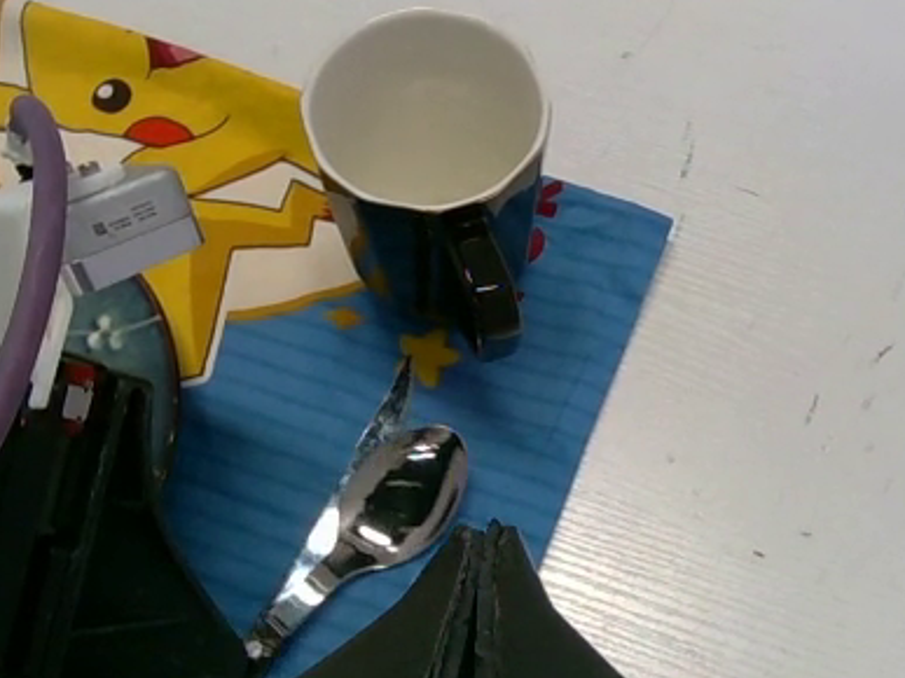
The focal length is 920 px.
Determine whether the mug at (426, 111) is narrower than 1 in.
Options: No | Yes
No
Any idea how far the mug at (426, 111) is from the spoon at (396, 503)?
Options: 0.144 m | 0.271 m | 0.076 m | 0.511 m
0.144 m
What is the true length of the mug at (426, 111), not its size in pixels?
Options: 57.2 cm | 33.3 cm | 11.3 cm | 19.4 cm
11.3 cm
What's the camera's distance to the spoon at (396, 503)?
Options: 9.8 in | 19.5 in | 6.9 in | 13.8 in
13.8 in
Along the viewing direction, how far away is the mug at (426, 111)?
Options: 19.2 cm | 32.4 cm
32.4 cm
